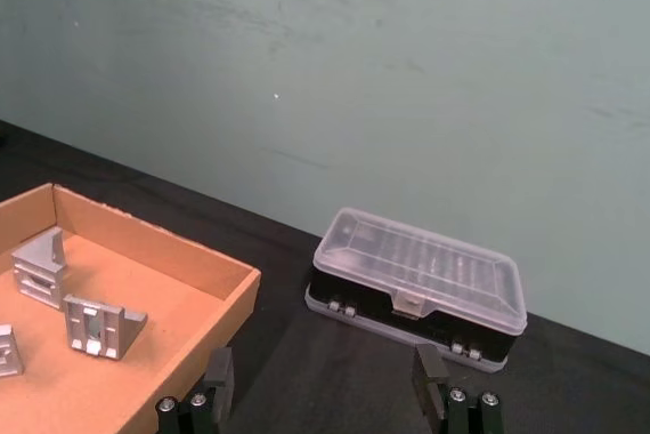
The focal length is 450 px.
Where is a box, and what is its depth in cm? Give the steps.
Location: (411, 284)
Edge pixels: (316, 252), (524, 323)
Apparent size = √((524 − 316)² + (323 − 252)²) = 220 px
Physical size ≈ 15.1 cm
Distance from the camera = focal length × physical size ÷ apparent size = 450 × 15.1 ÷ 220 = 30.9 cm
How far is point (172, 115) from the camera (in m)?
0.794
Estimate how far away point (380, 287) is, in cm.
32.4
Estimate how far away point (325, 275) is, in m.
0.332
